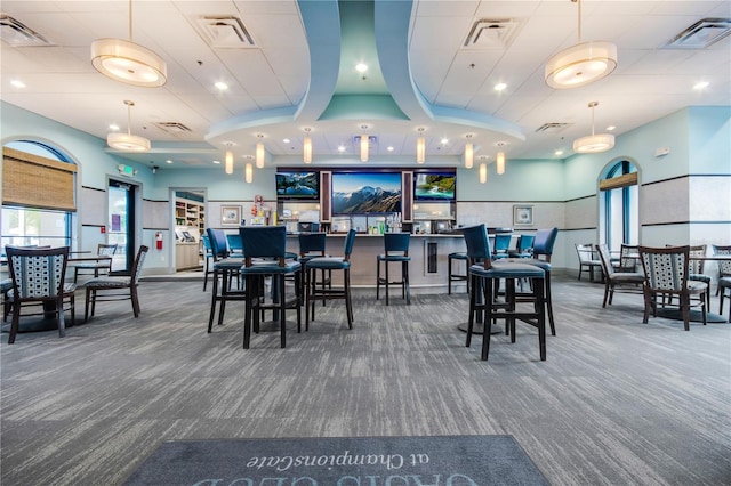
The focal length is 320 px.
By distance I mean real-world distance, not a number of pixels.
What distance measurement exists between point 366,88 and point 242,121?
2603 millimetres

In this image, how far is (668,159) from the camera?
20.9ft

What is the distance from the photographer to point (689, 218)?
5910 millimetres

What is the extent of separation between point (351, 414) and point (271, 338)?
1.68 meters

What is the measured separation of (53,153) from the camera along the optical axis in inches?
267

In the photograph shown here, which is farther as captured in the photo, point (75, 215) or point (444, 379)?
point (75, 215)

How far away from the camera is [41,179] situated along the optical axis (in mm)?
6309

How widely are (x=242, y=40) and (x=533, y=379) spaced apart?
15.6 ft

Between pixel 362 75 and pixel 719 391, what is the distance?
5450 millimetres

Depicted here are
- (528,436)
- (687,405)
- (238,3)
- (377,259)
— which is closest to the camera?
(528,436)

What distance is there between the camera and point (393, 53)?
3.92m

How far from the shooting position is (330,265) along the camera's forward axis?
3533mm

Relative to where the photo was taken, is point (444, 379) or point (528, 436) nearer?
point (528, 436)

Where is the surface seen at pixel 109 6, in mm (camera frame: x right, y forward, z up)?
(-2759, 3420, 2550)

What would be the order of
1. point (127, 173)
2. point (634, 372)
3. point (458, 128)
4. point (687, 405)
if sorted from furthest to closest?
point (127, 173) → point (458, 128) → point (634, 372) → point (687, 405)

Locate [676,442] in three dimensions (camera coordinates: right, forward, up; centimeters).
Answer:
(147, 150, -94)

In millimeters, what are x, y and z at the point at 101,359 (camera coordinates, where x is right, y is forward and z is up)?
(-2190, 2633, -970)

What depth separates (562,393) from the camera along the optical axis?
6.59ft

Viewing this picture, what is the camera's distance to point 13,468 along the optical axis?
4.42 ft

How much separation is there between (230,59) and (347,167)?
5445 mm

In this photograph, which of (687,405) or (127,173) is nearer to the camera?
(687,405)

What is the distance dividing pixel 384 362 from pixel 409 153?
7689 mm

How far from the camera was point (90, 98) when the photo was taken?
18.5 feet
